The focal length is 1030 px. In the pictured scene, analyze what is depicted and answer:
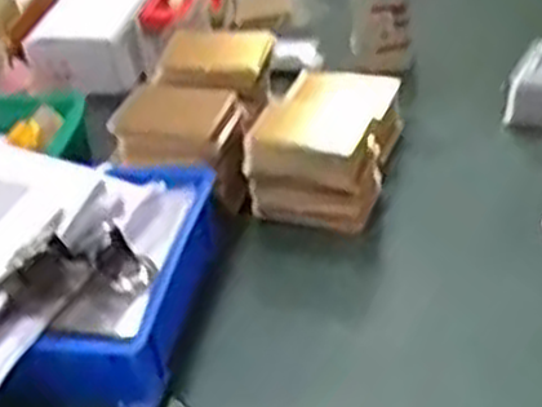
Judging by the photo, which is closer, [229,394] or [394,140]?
[229,394]

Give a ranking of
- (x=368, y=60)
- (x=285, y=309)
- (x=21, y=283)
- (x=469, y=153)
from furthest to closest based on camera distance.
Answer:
(x=368, y=60), (x=469, y=153), (x=285, y=309), (x=21, y=283)

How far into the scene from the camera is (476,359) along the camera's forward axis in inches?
26.93

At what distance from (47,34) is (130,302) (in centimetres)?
41.6

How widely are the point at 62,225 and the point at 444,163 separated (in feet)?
1.080

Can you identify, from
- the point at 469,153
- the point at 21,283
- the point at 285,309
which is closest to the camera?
the point at 21,283

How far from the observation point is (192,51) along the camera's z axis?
0.897m

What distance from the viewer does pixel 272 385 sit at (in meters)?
0.691

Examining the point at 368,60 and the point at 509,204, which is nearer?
the point at 509,204

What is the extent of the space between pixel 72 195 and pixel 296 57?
0.321 metres

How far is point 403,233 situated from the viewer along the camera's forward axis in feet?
2.658

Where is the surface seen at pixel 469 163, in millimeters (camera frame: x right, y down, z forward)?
(168, -34, 868)

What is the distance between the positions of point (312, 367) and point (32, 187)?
0.256m

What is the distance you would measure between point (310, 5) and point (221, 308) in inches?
18.89

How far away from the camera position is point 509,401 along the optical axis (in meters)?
0.653

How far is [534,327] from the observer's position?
0.704 m

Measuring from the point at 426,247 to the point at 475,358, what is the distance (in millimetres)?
129

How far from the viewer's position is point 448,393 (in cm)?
66.2

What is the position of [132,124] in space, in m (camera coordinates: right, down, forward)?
(-0.110, -0.063, 0.832)

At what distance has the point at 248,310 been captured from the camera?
2.485ft

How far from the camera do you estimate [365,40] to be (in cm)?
97.3

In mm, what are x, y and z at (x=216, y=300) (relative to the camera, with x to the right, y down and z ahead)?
(-41, 72, 778)

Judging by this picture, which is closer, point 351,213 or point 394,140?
point 351,213
